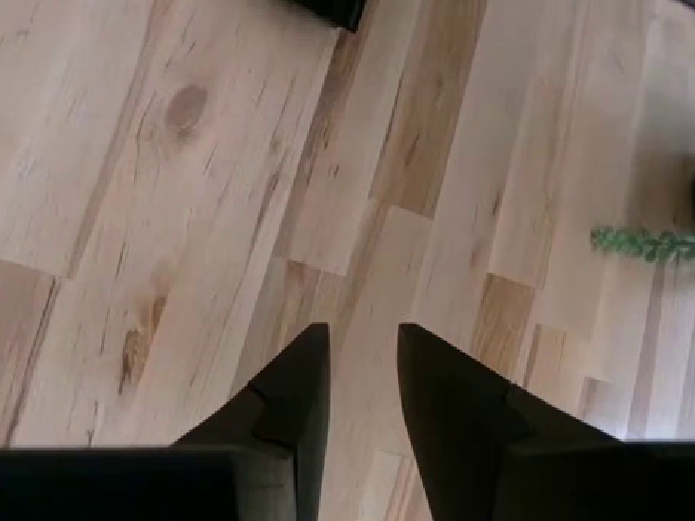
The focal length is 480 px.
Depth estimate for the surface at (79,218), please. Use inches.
8.9
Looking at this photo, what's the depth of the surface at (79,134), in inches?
9.0
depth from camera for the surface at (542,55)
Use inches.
12.9
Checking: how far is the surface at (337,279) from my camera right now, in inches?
10.6
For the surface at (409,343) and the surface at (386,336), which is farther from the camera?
surface at (386,336)
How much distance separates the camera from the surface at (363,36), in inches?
11.2
